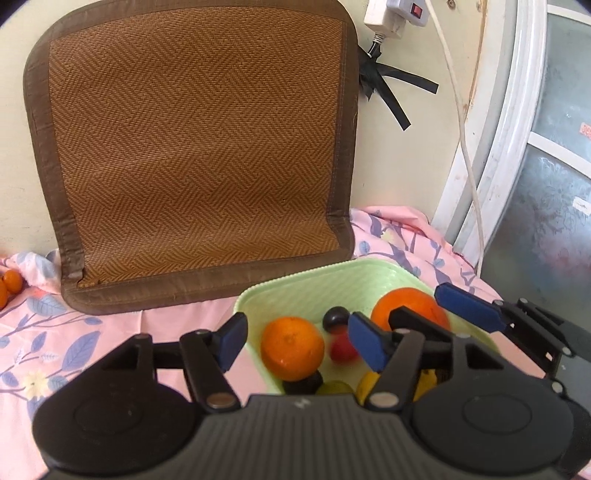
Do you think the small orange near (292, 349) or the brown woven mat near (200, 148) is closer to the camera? the small orange
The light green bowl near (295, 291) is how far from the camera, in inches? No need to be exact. 9 in
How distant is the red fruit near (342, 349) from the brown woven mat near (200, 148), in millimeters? 236 mm
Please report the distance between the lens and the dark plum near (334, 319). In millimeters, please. 235 mm
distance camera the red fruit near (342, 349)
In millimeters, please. 207 mm
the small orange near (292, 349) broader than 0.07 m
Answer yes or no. no
